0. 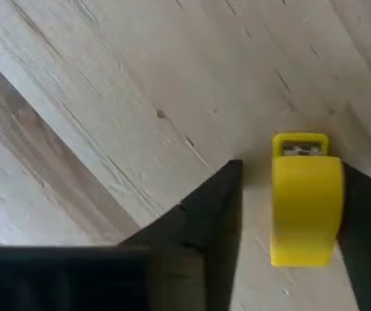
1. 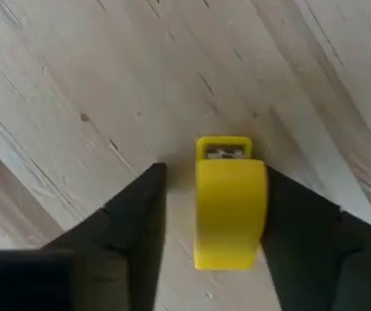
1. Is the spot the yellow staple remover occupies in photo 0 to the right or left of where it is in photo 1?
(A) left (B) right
B
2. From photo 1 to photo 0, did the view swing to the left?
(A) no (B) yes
B
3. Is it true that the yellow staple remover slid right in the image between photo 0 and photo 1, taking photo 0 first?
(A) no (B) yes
A
